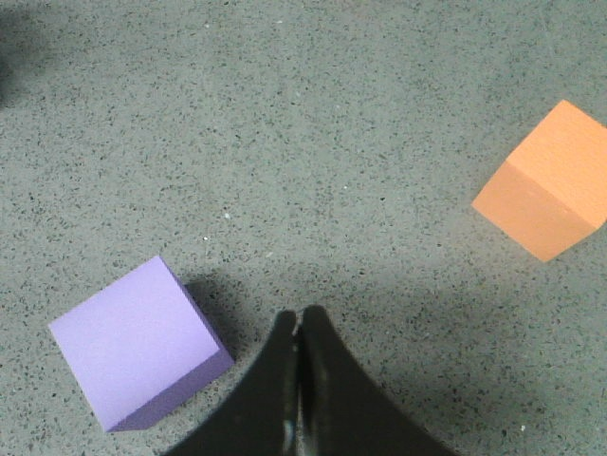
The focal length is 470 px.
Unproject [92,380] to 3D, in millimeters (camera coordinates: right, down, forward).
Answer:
(-96, 76, 218)

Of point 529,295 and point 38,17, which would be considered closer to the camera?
point 529,295

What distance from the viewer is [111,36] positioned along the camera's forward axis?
14.77 inches

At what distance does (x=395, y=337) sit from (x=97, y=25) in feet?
1.088

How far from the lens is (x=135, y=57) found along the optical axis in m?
0.367

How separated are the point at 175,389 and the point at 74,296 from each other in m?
0.107

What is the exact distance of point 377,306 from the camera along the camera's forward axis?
29.4 cm

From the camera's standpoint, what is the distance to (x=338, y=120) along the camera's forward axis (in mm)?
348

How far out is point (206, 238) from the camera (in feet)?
1.017

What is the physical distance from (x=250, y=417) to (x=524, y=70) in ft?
1.237

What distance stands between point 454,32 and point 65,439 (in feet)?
1.290

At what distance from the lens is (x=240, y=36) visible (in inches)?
14.86

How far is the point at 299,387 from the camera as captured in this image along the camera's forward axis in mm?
98

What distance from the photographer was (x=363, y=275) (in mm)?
302

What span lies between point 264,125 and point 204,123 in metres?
0.044

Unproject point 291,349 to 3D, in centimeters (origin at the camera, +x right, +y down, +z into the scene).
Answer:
(-0.2, 2.6, 9.1)

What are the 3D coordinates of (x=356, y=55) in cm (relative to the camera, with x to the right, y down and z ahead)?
(4.4, -12.8, 37.2)

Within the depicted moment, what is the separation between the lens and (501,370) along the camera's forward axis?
0.281 meters

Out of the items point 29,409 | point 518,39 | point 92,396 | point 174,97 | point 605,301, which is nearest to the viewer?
point 92,396

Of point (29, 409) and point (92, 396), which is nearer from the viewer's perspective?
point (92, 396)

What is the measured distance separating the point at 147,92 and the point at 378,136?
177mm

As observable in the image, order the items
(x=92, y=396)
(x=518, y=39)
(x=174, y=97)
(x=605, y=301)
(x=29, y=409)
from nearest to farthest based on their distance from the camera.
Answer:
(x=92, y=396) → (x=29, y=409) → (x=605, y=301) → (x=174, y=97) → (x=518, y=39)

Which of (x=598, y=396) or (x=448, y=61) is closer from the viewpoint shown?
(x=598, y=396)
